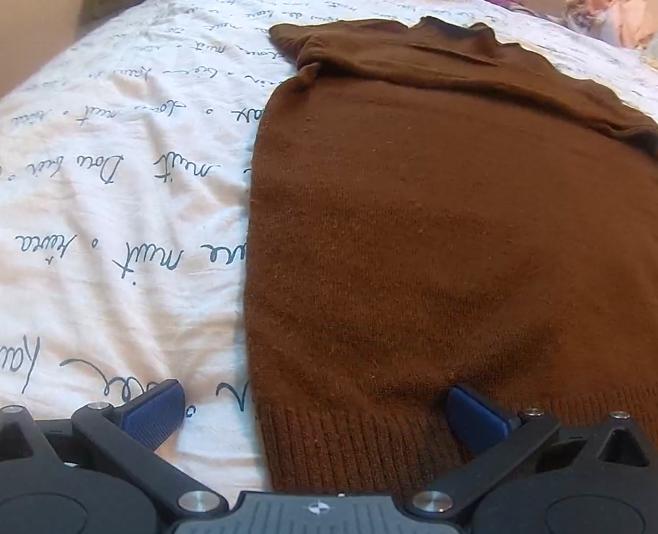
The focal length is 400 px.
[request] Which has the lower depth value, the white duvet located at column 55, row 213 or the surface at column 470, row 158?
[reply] The white duvet located at column 55, row 213.
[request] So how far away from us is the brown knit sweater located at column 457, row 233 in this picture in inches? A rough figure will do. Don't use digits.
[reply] Eight inches.
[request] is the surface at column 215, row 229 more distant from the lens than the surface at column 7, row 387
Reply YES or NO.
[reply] YES.
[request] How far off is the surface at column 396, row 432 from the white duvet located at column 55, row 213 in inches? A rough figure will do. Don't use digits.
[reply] Eight inches.
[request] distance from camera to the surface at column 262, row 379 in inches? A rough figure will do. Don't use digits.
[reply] Six inches.
